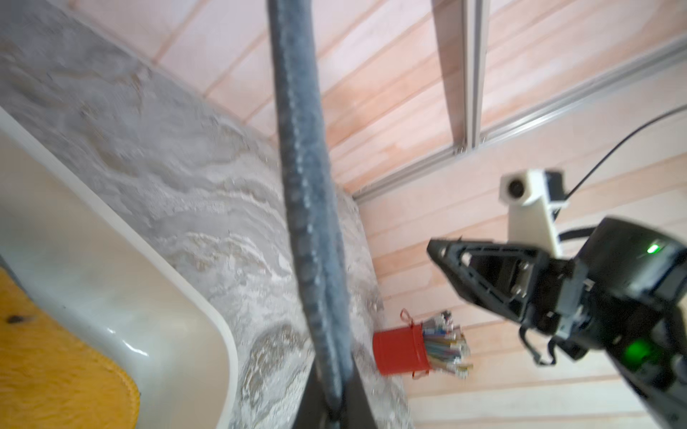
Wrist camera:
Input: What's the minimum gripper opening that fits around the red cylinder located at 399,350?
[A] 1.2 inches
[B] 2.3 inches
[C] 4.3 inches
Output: C
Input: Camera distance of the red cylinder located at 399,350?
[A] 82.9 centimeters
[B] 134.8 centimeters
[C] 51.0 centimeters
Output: C
